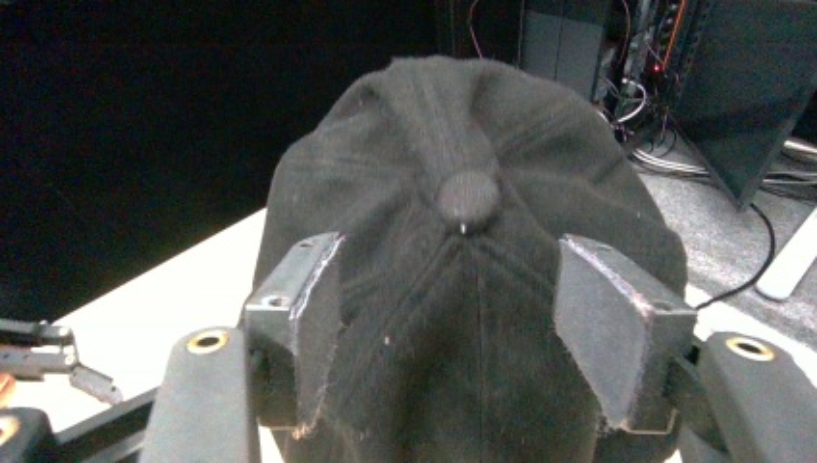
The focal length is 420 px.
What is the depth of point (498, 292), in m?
0.13
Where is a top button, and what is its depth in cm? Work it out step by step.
Location: (467, 199)
Edge pixels: (449, 178), (490, 219)
Size in pixels = √((490 − 449)² + (219 − 178)²) = 58 px
Actual size ≈ 1.9 cm
Depth = focal length × actual size ÷ size in pixels = 420 × 1.9 ÷ 58 = 13.8 cm
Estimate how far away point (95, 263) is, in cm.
104.8
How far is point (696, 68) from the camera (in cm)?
140.7
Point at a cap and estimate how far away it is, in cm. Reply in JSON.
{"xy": [463, 240], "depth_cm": 13.0}
